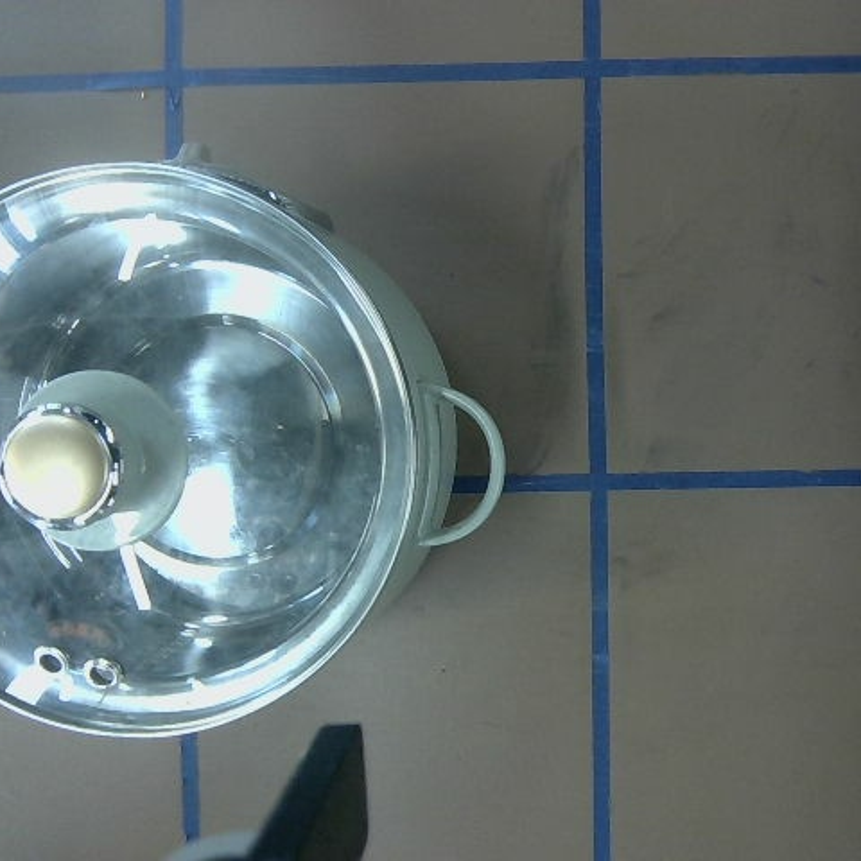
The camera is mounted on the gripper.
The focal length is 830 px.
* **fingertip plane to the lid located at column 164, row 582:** 258 mm
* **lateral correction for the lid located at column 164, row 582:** left
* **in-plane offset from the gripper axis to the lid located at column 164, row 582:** left by 208 mm / down by 42 mm
